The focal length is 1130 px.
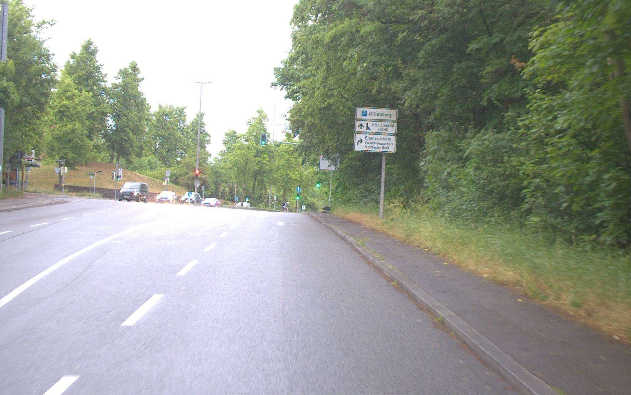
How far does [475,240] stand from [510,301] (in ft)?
23.0

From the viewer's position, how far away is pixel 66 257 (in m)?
19.6

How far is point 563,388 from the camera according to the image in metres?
7.78

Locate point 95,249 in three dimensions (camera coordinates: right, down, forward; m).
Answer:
(-4.30, 1.09, 22.16)

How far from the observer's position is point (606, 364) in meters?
8.75

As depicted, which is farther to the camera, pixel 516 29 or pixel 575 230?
pixel 516 29

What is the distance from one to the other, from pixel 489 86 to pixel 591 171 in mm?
11230

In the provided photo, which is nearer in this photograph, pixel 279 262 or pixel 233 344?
pixel 233 344

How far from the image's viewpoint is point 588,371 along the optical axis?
8.48m

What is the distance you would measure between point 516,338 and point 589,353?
952 millimetres

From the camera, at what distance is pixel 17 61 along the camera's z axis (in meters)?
58.5

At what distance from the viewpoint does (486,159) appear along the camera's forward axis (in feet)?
78.6

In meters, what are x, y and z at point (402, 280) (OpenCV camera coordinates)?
(1.32, 1.29, 16.83)

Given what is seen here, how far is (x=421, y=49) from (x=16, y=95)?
33.8 metres

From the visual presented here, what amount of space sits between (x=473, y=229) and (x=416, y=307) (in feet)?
24.7

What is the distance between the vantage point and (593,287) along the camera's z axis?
1193cm

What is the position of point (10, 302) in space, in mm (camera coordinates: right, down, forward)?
(-3510, 1255, 13049)

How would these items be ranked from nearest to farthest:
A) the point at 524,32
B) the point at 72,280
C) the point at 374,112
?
1. the point at 72,280
2. the point at 524,32
3. the point at 374,112

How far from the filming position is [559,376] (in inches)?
325

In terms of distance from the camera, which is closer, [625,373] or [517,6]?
[625,373]

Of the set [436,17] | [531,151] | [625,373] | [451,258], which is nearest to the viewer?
[625,373]

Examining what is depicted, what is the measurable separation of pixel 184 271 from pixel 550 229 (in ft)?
21.0

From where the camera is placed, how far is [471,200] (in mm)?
24957
